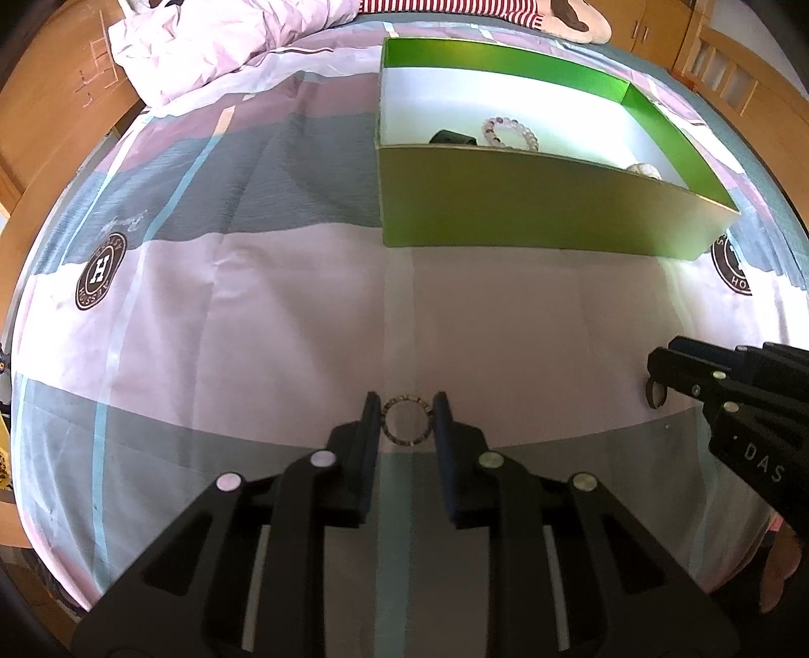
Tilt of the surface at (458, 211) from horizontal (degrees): 90°
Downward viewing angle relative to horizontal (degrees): 68°
